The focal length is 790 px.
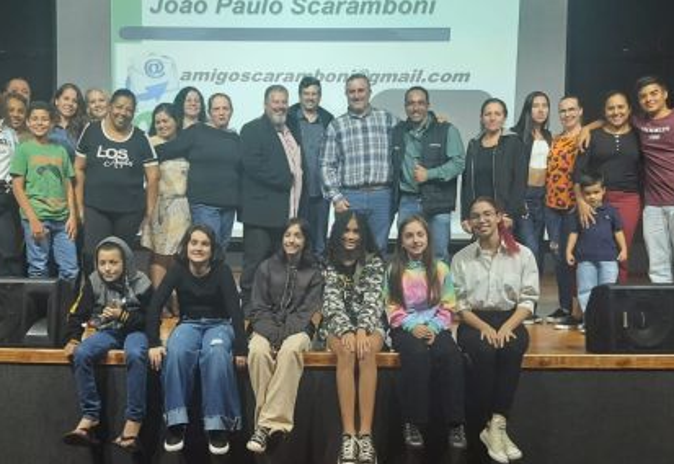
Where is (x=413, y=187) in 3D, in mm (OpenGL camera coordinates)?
(446, 264, -4640)

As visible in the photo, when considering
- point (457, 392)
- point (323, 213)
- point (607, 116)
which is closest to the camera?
point (457, 392)

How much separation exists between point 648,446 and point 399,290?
4.08 ft

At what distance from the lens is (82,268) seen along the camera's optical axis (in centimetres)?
425

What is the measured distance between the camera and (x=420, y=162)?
4.63 m

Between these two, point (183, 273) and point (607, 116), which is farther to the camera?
point (607, 116)

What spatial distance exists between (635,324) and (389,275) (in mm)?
1090

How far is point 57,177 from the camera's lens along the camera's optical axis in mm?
4018

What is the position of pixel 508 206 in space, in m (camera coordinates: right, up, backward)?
(0.96, 0.14, -4.49)

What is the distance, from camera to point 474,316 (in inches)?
135

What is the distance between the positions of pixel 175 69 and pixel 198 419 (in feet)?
11.3

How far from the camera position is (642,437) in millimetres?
3475

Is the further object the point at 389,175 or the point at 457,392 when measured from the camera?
the point at 389,175

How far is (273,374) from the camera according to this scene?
3.21 meters

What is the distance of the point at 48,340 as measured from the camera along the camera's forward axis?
11.0 feet

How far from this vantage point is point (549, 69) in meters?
6.22

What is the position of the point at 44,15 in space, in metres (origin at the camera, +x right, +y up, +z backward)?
(-2.39, 1.77, -6.24)

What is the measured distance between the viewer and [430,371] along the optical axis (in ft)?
10.7

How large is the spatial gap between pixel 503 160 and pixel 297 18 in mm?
2394

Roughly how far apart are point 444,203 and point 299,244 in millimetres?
1434

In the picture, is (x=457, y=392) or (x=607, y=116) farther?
(x=607, y=116)

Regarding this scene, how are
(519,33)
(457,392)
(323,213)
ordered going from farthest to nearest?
(519,33) → (323,213) → (457,392)

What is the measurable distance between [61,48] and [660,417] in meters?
4.95
